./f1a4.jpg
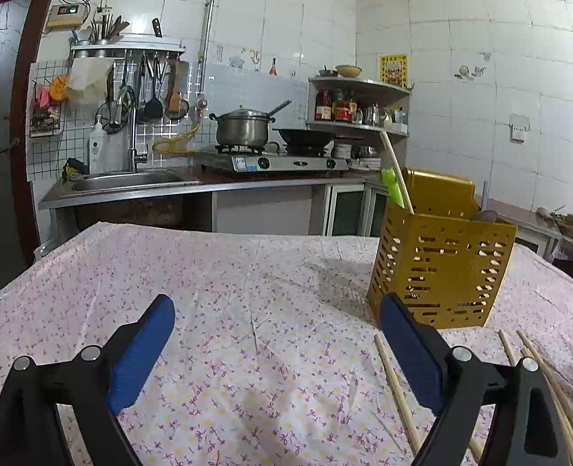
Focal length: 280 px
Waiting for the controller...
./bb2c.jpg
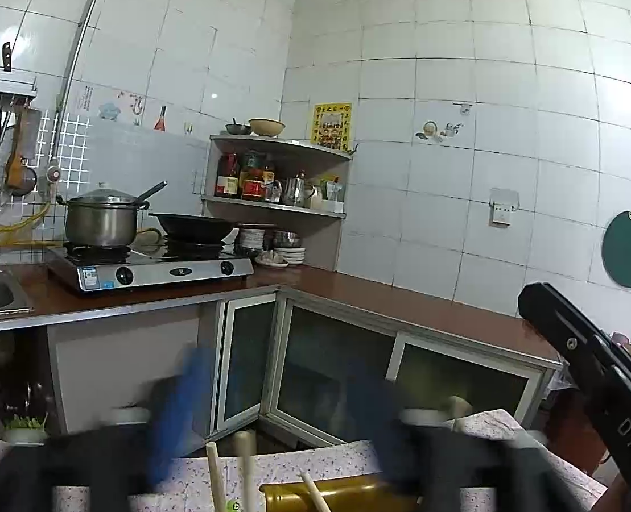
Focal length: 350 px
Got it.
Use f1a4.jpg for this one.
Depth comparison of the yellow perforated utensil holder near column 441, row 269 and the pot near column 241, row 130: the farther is the pot.
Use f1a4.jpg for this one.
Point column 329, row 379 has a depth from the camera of 20.1 cm.
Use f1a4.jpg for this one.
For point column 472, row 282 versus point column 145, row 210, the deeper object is point column 145, row 210.
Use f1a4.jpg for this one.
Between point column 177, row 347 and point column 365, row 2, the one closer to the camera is point column 177, row 347.
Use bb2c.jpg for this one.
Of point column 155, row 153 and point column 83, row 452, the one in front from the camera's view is point column 83, row 452.
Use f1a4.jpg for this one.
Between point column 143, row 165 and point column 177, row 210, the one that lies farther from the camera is point column 143, row 165.
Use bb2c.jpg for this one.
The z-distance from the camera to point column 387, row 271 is 176.9 cm.
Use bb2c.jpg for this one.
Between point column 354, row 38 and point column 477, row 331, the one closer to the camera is point column 477, row 331.
